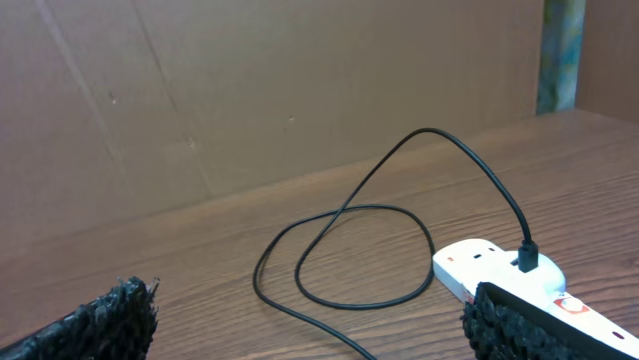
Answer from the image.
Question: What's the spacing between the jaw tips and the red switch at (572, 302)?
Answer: Estimated at 25.4 centimeters.

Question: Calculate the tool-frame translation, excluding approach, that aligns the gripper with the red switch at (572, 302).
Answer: The gripper should go 19.5 centimeters right and 11.7 centimeters down.

